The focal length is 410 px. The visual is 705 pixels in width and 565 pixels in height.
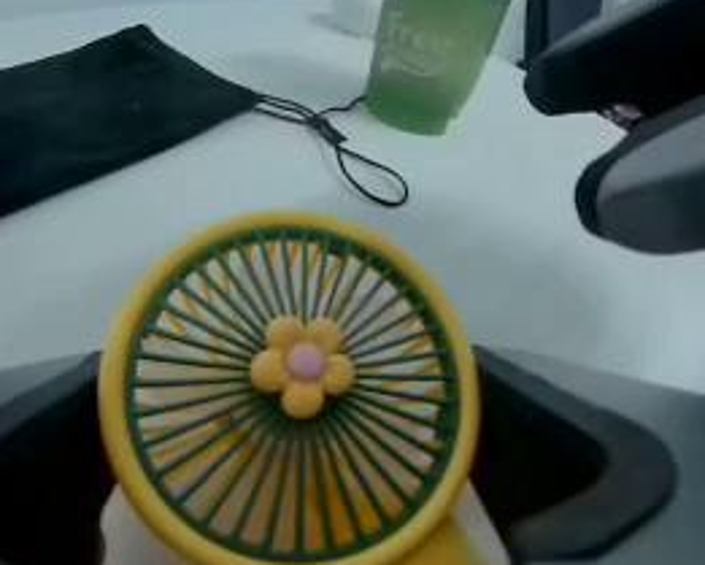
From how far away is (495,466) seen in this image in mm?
101

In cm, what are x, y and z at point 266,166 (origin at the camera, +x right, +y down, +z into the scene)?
(-4.4, -5.8, 19.8)

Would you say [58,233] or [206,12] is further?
[206,12]

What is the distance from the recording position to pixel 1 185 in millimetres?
138

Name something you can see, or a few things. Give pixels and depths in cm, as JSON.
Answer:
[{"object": "little yellow fan", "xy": [293, 396], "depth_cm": 9.1}]

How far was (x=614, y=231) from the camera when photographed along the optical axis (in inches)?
3.38

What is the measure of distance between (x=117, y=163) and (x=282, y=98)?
123 millimetres

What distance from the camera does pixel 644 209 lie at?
77mm

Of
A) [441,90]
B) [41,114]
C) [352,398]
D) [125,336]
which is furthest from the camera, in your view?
[441,90]

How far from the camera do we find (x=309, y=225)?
105 mm

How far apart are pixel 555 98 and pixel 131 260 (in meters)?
0.17

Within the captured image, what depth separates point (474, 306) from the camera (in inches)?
6.86

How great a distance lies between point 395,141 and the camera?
24.2 centimetres

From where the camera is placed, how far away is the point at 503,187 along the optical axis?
23.5cm

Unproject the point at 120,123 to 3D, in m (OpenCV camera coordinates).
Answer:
(-0.124, -0.080, 0.183)

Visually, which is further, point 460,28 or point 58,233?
point 460,28

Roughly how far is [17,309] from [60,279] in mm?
19

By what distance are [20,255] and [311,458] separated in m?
0.13
